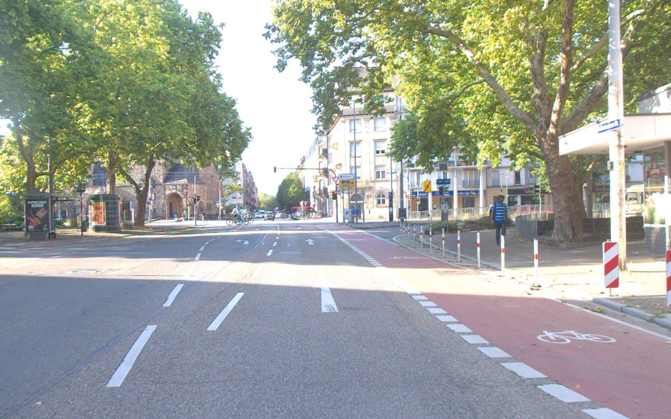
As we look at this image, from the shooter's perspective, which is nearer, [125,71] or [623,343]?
[623,343]

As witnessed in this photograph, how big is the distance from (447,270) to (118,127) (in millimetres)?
28649

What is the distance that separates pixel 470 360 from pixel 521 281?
7.42 metres

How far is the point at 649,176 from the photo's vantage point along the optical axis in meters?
18.3

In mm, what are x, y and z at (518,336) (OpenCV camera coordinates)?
(2202, 1455, 7603)

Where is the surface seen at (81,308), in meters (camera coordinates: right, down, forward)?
(-3.85, 1.44, 9.52)

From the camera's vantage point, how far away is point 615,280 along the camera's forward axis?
493 inches

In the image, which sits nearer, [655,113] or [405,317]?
[405,317]

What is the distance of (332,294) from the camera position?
11180 mm

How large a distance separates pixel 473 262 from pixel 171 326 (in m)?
11.7

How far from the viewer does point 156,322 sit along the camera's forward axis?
328 inches

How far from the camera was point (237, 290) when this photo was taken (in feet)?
38.2

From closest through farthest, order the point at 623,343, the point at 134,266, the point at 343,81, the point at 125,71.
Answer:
the point at 623,343
the point at 134,266
the point at 343,81
the point at 125,71

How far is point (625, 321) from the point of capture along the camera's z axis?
8.74 meters

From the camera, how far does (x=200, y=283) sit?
41.8ft

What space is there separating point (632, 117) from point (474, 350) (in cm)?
1113

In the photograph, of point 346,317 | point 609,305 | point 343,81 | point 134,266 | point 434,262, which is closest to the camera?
point 346,317

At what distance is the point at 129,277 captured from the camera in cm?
1402

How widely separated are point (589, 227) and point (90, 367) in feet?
74.4

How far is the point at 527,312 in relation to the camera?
30.9ft

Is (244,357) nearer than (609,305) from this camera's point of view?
Yes

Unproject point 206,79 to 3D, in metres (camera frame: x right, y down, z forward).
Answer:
(-10.77, -10.36, 52.69)

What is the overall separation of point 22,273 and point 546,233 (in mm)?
17189
